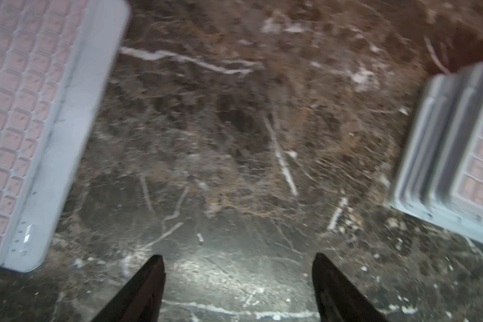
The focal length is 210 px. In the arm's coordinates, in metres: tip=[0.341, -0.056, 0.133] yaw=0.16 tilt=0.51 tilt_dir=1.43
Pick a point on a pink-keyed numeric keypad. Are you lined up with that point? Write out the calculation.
Pink-keyed numeric keypad: at (15, 11)
Spot straight below the gripper: (217, 201)
Offset right in the image ≈ -0.180 m
Offset up in the image ≈ 0.166 m
Image right, in the arm's axes = (cos(yaw), sin(yaw)) = (cos(0.16), sin(0.16)) = (0.987, 0.159)
Image up, in the arm's axes = (-sin(yaw), cos(yaw)) = (-0.159, 0.987)
Move = offset right · image right + offset up · image up = -0.180 · (0.987, 0.159) + 0.166 · (-0.159, 0.987) = (-0.204, 0.135) m
New position = tip + move = (0.341, -0.056) + (-0.204, 0.135) = (0.137, 0.079) m
Distance to move = √((-0.204)² + 0.135²) = 0.245 m
Lined up (within 0.02 m)? 0.245 ≥ 0.02, so no
